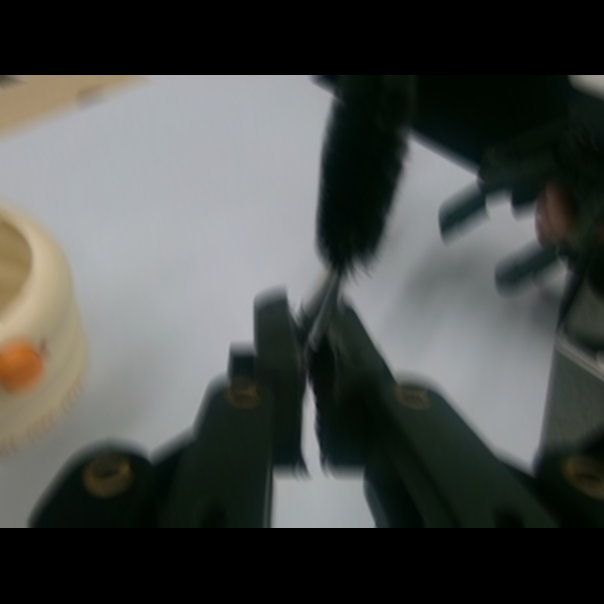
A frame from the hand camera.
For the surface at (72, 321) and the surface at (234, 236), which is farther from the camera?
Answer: surface at (234, 236)
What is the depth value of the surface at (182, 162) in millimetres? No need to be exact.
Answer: 377
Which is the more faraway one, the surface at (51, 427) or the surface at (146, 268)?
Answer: surface at (146, 268)
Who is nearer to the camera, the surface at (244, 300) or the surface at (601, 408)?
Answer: surface at (244, 300)
